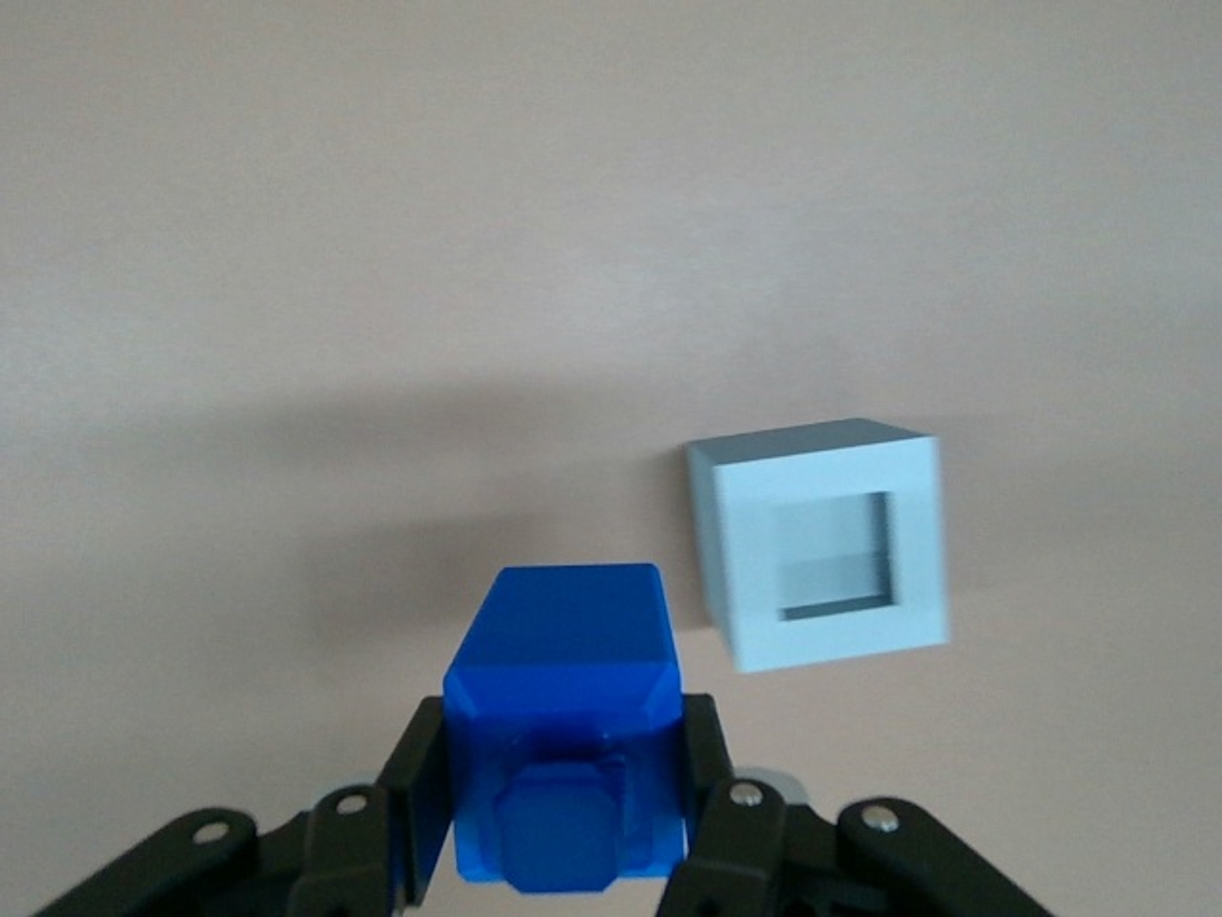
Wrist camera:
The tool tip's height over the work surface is 8.7 inches.
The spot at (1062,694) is 0.0 inches above the work surface.
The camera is 14.4 inches above the work surface.
